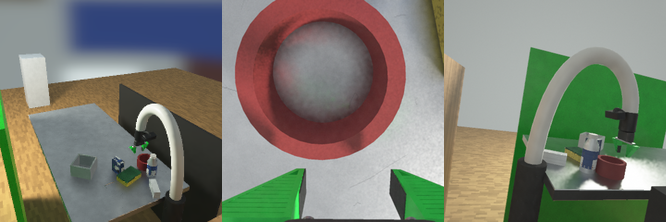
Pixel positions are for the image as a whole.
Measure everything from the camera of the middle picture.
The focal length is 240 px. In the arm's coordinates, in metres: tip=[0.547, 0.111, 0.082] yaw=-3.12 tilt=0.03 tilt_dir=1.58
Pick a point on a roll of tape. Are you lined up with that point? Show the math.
Roll of tape: at (297, 127)
Going straight down, the gripper lands at: (342, 140)
Gap right in the picture: about -0.033 m
Gap up in the picture: about 0.020 m
Picture right, in the arm's axes = (cos(yaw), sin(yaw)) = (cos(-3.12), sin(-3.12)) = (-1.000, -0.022)
Picture up, in the arm's axes = (-sin(yaw), cos(yaw)) = (0.022, -1.000)
Move = gap right * picture right + gap up * picture up = -0.033 * (-1.000, -0.022) + 0.020 * (0.022, -1.000) = (0.033, -0.019) m
Goal = tip + move = (0.547, 0.111) + (0.033, -0.019) = (0.580, 0.092) m
Distance to move = sqrt(0.033^2 + (-0.019)^2) = 0.038 m
Lined up (within 0.02 m)? 0.038 >= 0.02, so no
